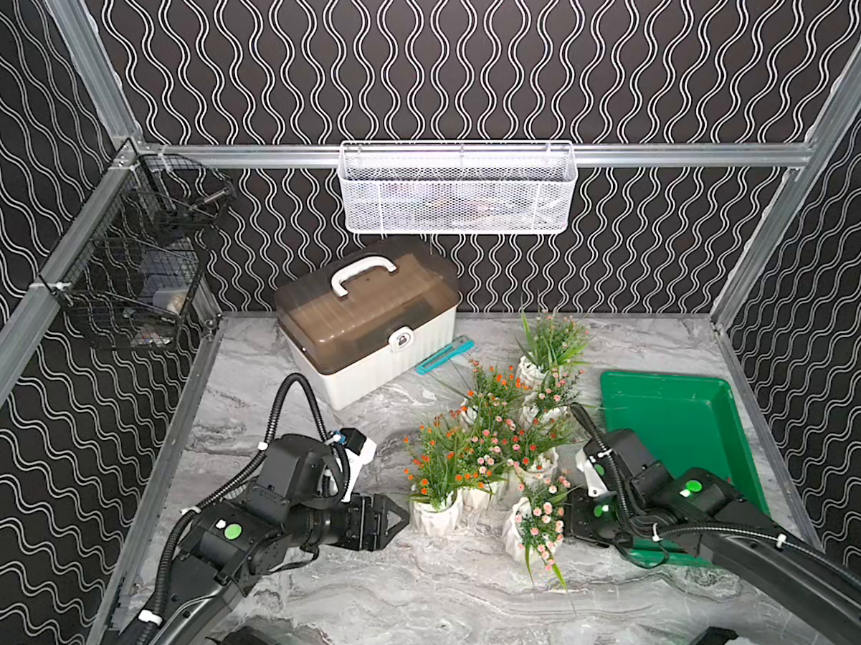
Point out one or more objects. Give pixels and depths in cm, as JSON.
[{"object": "green grass potted plant", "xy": [554, 340], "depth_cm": 102.0}, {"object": "red flower potted plant", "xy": [496, 390], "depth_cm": 91.5}, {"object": "orange flower potted plant", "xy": [438, 474], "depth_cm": 80.5}, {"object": "white box brown lid", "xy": [349, 325], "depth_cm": 92.2}, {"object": "teal utility knife", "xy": [460, 346], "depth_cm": 115.6}]
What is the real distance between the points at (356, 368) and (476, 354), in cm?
29.8
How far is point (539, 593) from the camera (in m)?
0.851
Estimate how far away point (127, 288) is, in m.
0.950
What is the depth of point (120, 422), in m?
0.919
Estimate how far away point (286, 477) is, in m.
0.558
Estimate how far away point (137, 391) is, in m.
0.974
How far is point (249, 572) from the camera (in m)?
0.514
